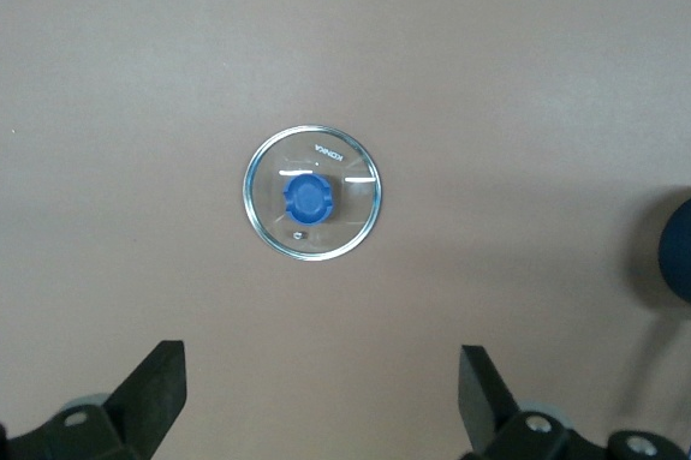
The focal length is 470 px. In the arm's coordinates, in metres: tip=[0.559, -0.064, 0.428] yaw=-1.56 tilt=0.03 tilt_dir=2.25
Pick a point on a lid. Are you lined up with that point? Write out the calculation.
Lid: pixel (313, 181)
Where the gripper would land: (353, 208)
Error right in the picture ≈ -0.044 m
Error up in the picture ≈ 0.038 m
Picture right, in the arm's axes = (cos(yaw), sin(yaw)) = (cos(-1.56), sin(-1.56)) = (0.011, -1.000)
Picture up, in the arm's axes = (-sin(yaw), cos(yaw)) = (1.000, 0.011)
Move = error right × picture right + error up × picture up = -0.044 × (0.011, -1.000) + 0.038 × (1.000, 0.011) = (0.038, 0.044) m
Goal = tip + move = (0.559, -0.064) + (0.038, 0.044) = (0.597, -0.020) m
Distance to move = √(0.038² + 0.044²) = 0.058 m
Lined up (within 0.02 m)? 0.058 ≥ 0.02, so no
